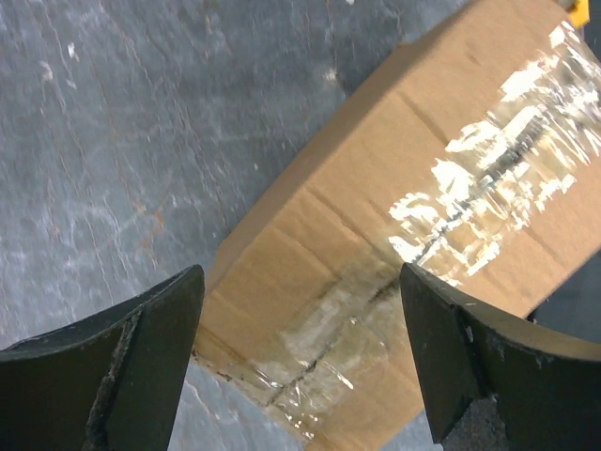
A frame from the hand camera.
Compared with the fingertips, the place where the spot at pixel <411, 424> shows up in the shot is lower.
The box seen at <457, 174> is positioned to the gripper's right.
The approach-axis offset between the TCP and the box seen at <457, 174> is 2.7 cm.
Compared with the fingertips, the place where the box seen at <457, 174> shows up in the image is higher.
